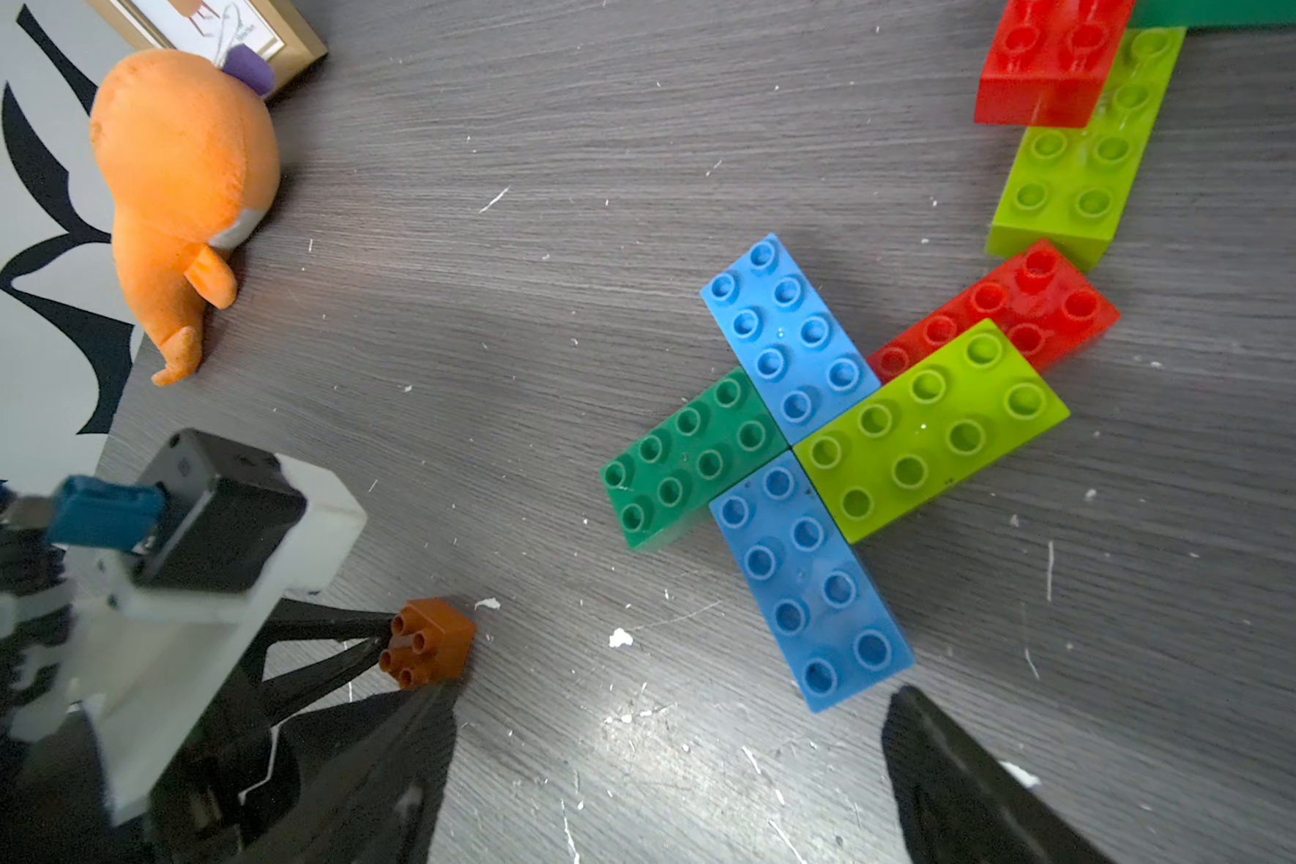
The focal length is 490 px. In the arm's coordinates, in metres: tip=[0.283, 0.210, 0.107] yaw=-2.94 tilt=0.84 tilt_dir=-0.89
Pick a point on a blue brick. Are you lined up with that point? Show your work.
Blue brick: at (837, 633)
Spot straight below the gripper: (799, 645)
Error right in the image ≈ 0.021 m
Error up in the image ≈ 0.009 m
Image right, in the arm's axes = (cos(yaw), sin(yaw)) = (cos(-2.94), sin(-2.94)) = (-0.980, -0.200)
Image up, in the arm's axes = (-sin(yaw), cos(yaw)) = (0.200, -0.980)
Move = error right × image right + error up × image up = 0.021 × (-0.980, -0.200) + 0.009 × (0.200, -0.980) = (-0.019, -0.013) m
Goal = tip + move = (0.283, 0.210) + (-0.019, -0.013) = (0.264, 0.197) m
Length of the move = √((-0.019)² + (-0.013)²) = 0.023 m
Lined up (within 0.02 m)? 0.023 ≥ 0.02, so no
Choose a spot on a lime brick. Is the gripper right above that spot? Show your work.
Lime brick: at (974, 401)
Spot straight below the gripper: (799, 645)
Error right in the image ≈ 0.061 m
Error up in the image ≈ 0.067 m
Image right, in the arm's axes = (cos(yaw), sin(yaw)) = (cos(-2.94), sin(-2.94)) = (-0.980, -0.200)
Image up, in the arm's axes = (-sin(yaw), cos(yaw)) = (0.200, -0.980)
Move = error right × image right + error up × image up = 0.061 × (-0.980, -0.200) + 0.067 × (0.200, -0.980) = (-0.046, -0.078) m
Goal = tip + move = (0.283, 0.210) + (-0.046, -0.078) = (0.237, 0.132) m
Length of the move = √((-0.046)² + (-0.078)²) = 0.091 m
Lined up (within 0.02 m)? 0.091 ≥ 0.02, so no
